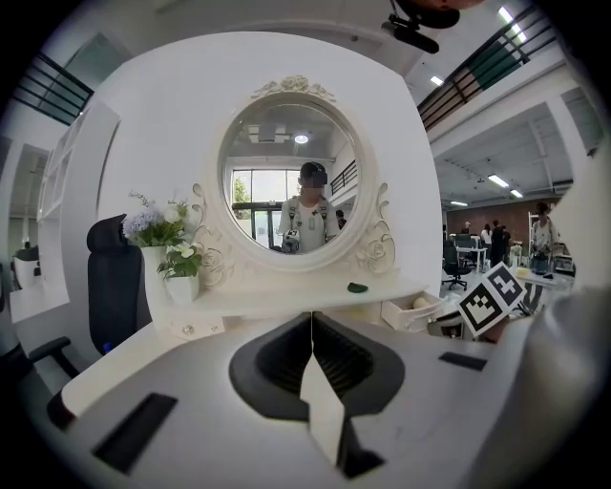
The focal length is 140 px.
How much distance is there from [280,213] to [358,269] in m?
0.303

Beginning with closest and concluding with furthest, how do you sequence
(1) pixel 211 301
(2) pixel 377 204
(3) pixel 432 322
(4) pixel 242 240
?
(3) pixel 432 322, (1) pixel 211 301, (4) pixel 242 240, (2) pixel 377 204

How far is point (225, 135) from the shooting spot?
1.158 ft

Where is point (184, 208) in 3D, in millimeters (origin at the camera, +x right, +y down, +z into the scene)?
(-357, -99, 338)

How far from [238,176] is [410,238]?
2.152ft

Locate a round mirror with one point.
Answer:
(291,186)

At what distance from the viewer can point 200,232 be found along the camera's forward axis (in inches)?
14.34

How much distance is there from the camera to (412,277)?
1.647 feet

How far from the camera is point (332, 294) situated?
1.174 ft

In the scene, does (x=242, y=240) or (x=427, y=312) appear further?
(x=242, y=240)

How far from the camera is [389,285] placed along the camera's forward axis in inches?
15.58

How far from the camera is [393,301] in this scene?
0.325m

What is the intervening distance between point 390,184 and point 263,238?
19.09 inches

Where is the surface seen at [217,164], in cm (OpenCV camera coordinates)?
(-26.8, -23.1, 35.4)

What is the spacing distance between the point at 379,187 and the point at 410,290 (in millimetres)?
328

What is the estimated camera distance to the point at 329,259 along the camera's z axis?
415mm

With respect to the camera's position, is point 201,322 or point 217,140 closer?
point 201,322

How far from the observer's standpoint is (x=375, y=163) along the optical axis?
42.9 cm
